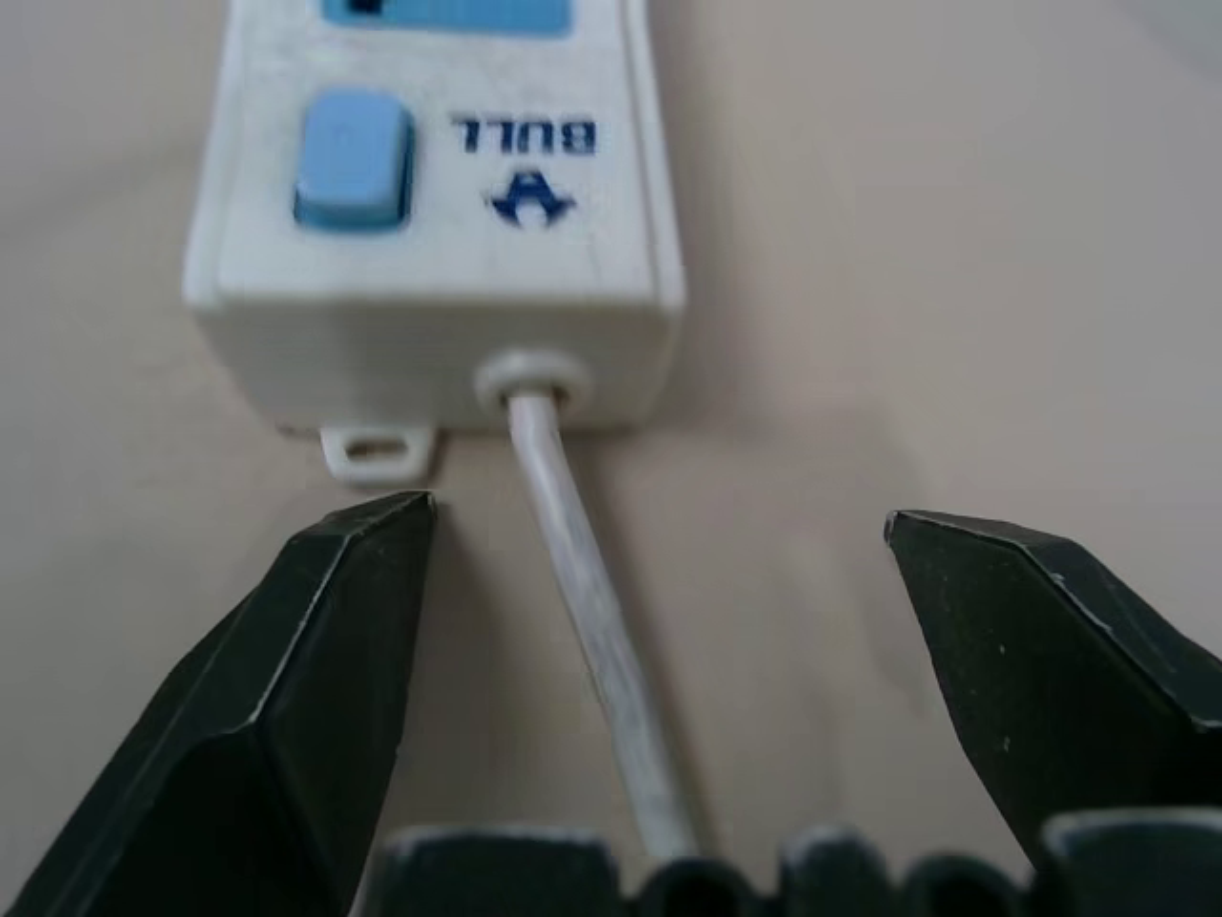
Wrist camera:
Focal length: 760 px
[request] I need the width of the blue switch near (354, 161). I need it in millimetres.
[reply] 13
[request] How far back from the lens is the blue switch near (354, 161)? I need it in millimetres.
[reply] 89
